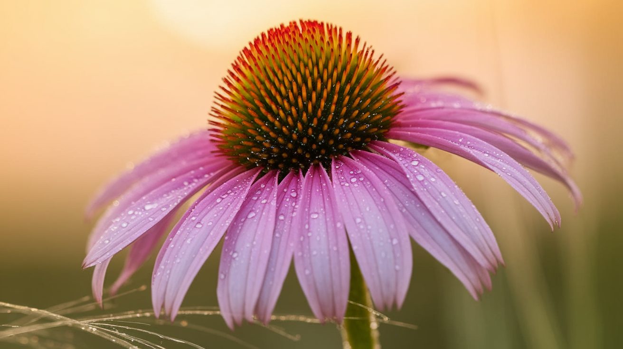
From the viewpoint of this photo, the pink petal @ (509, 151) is 144 mm away.
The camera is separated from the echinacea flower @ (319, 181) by 133 mm.
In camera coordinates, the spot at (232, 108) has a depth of 153 mm.
